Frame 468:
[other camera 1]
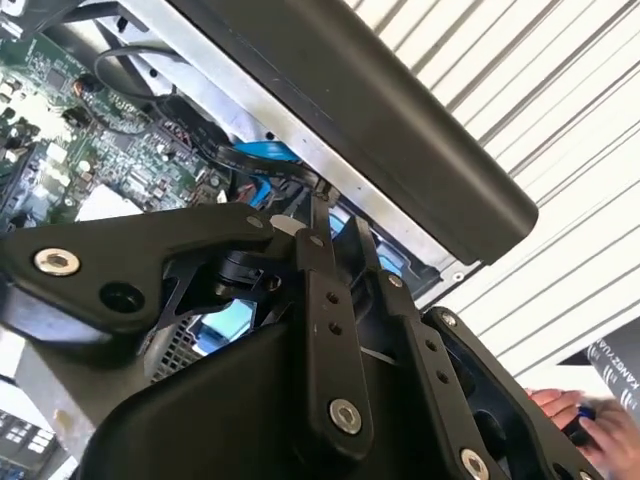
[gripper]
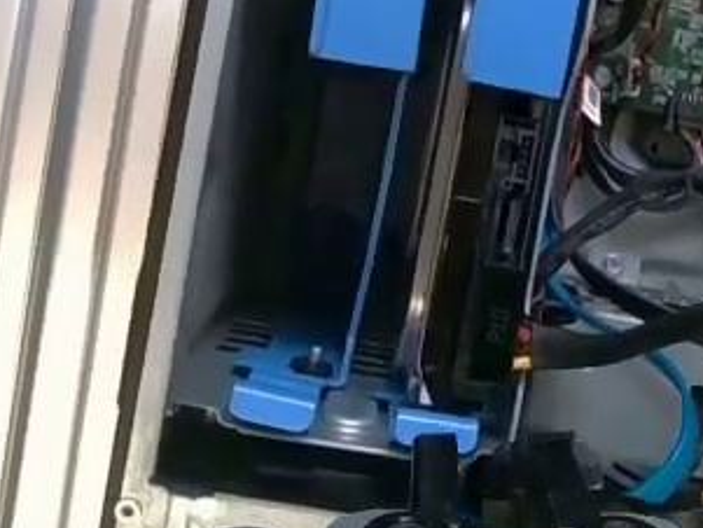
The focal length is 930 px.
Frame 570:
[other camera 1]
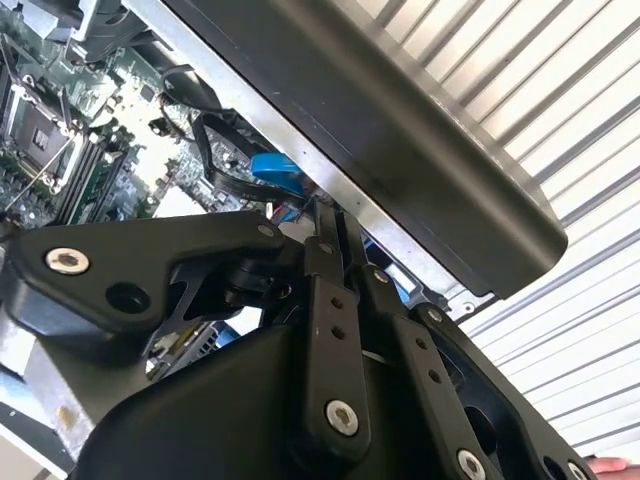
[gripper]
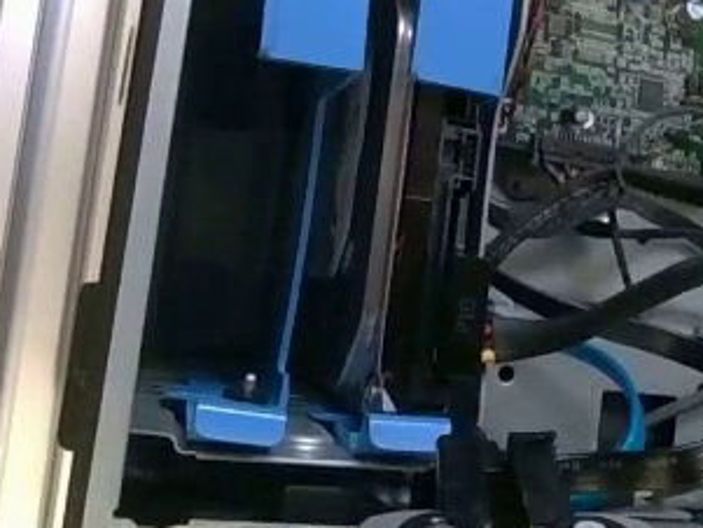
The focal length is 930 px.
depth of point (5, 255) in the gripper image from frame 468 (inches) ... 14
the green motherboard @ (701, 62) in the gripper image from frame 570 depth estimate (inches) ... 14
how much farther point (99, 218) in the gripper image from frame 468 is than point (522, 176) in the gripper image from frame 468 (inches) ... 6
